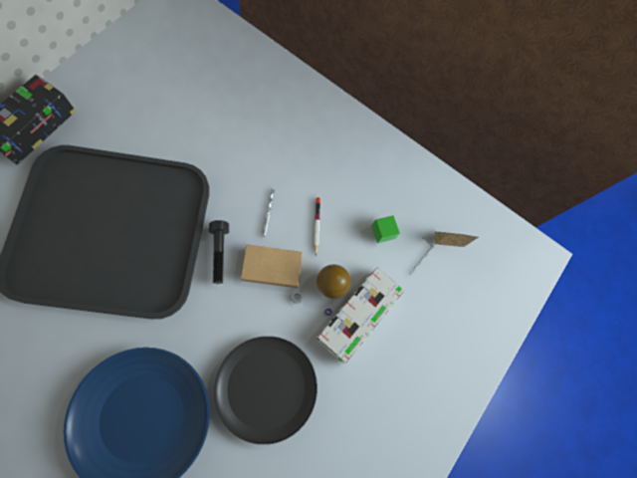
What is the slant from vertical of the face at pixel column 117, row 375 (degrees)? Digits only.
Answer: 66
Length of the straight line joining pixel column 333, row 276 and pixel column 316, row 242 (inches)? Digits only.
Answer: 3
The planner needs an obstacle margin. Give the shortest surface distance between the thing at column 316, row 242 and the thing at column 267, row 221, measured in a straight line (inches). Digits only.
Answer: 3
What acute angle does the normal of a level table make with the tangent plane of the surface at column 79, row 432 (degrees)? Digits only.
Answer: 62
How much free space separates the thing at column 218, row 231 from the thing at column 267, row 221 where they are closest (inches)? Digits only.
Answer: 2
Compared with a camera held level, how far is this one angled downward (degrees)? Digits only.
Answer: 72
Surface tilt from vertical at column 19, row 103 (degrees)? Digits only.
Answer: 90
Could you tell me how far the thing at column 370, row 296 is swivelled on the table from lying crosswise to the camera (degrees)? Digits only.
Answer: 49
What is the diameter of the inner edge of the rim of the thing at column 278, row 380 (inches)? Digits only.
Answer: 5
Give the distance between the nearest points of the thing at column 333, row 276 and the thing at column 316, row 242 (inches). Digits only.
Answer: 1
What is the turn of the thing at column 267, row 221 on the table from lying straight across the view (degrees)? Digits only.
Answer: 81
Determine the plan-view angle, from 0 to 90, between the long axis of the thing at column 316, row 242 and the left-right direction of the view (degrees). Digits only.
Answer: 88
